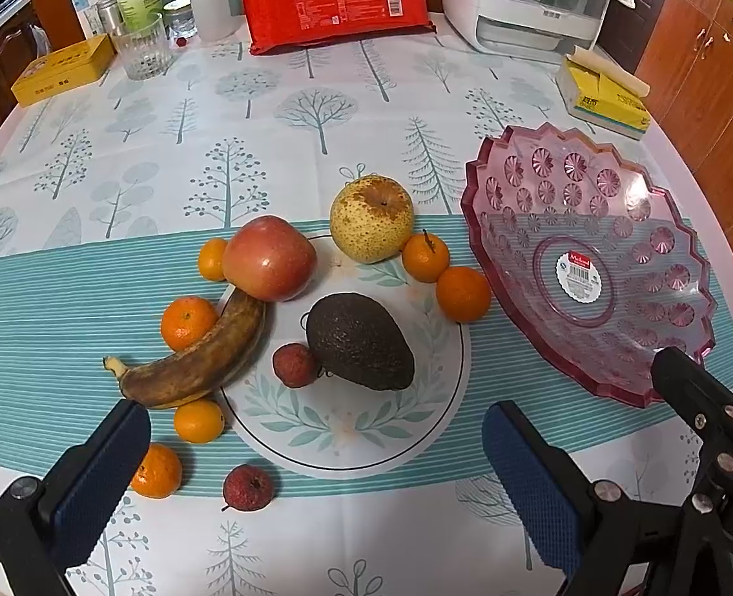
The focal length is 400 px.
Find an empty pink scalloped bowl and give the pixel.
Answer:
(591, 267)

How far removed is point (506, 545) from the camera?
24.0 cm

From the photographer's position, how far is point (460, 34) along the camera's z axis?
56.3cm

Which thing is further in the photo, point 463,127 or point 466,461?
point 463,127

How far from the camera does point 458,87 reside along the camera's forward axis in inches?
18.75

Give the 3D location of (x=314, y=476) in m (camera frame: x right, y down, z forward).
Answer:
(-0.033, 0.124, 0.257)

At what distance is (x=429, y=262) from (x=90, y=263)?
12.33 inches

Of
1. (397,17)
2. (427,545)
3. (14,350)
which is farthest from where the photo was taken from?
(397,17)

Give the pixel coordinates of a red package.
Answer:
(333, 6)

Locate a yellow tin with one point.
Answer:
(61, 70)

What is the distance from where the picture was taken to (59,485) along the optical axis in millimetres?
59

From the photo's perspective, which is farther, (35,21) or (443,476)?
(35,21)

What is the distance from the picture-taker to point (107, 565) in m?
0.20

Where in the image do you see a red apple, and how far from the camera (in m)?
(270, 267), 0.270 m

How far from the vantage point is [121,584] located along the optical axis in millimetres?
197

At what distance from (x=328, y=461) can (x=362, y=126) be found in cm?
34.7

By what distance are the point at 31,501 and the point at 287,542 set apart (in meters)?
0.22

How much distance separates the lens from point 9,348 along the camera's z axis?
266 millimetres

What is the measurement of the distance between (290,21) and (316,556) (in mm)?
607

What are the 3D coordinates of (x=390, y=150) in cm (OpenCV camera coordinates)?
(2.8, -15.7, 40.5)

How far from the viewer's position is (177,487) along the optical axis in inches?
9.44
